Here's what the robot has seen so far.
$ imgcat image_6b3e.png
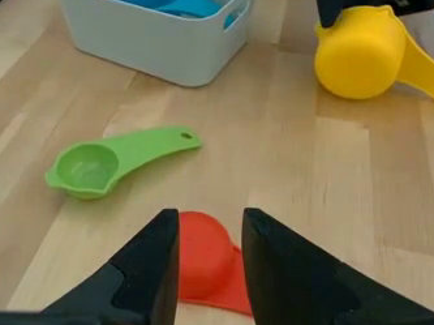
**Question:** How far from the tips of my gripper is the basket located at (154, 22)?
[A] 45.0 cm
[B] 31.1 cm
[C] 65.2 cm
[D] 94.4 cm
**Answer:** B

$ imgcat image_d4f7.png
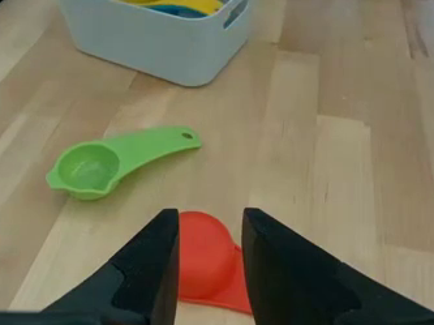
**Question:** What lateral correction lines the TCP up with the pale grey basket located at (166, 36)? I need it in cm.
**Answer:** 1.4 cm left

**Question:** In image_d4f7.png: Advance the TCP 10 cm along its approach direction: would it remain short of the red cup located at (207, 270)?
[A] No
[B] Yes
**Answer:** B

